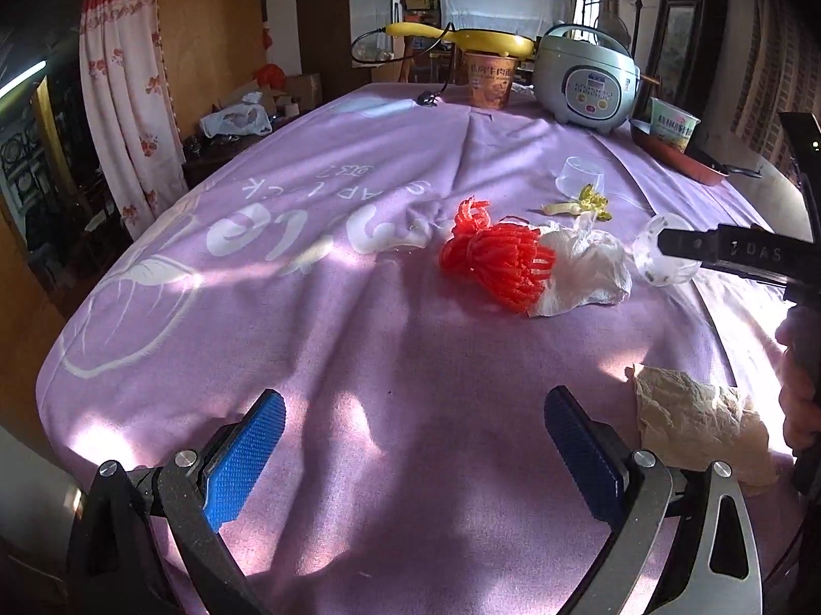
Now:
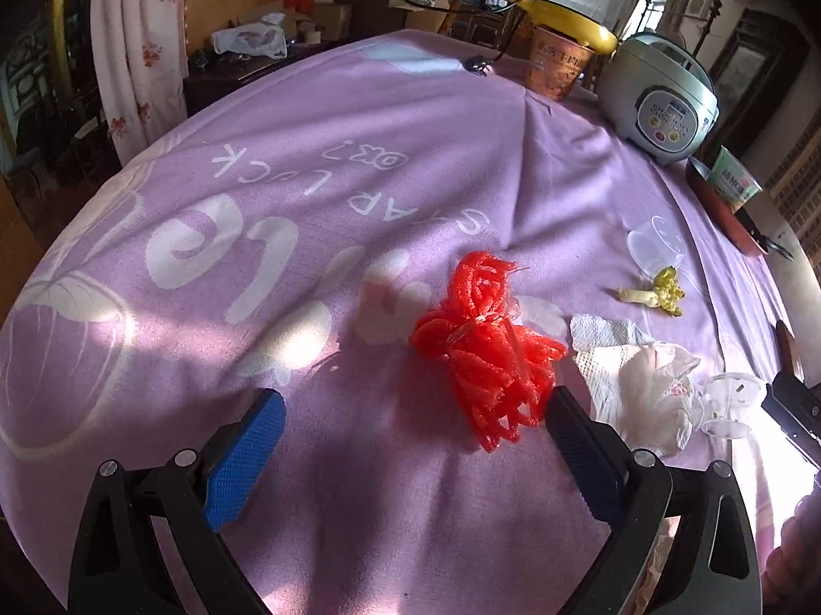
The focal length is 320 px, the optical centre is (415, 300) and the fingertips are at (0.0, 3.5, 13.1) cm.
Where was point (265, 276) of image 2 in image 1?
[289, 236]
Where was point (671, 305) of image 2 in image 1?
[596, 209]
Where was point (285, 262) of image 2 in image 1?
[300, 228]
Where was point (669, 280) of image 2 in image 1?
[589, 194]
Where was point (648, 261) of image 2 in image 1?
[576, 191]
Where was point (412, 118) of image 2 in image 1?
[376, 144]
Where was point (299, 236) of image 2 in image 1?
[308, 215]
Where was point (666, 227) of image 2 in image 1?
[583, 163]
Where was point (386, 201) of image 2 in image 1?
[362, 190]
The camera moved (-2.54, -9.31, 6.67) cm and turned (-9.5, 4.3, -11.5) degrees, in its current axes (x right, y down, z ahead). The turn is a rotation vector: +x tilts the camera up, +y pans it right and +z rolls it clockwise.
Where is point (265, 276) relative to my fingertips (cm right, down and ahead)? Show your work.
In image 1: (289, 236)
Lens distortion: small
With the camera's turn undone = (289, 236) rotated by (9.5, -4.3, 11.5) degrees = (275, 146)
Disparity in y = 146 − 276 = -130 px
Pixels from centre = 146 − 300 = -154 px
Depth = (focal length × move down − pixels from centre × move ahead) / disparity = (320 × (-9.31) − (-154) × 6.67) / (-130) = (-2979.2 − (-1027.18)) / (-130) = -1952.02 / (-130) = 15.0 cm
Right of the camera ≈ -7.6 cm
Down from the camera ≈ -1.3 cm
From the fingertips = (right, down, depth) − fingertips = (-7.6, -1.3, 15.0) − (0.0, 3.5, 13.1) = (-7.6, -4.8, 1.9) cm
Between the fingers? no
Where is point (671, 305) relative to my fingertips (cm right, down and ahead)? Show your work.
In image 1: (596, 209)
Lens distortion: too large to triangulate
Estimated depth ≈ 17.7 cm
Right of the camera ≈ 18.5 cm
Down from the camera ≈ 0.3 cm
From the fingertips = (right, down, depth) − fingertips = (18.5, 0.3, 17.7) − (0.0, 3.5, 13.1) = (18.5, -3.2, 4.6) cm
Between the fingers? no
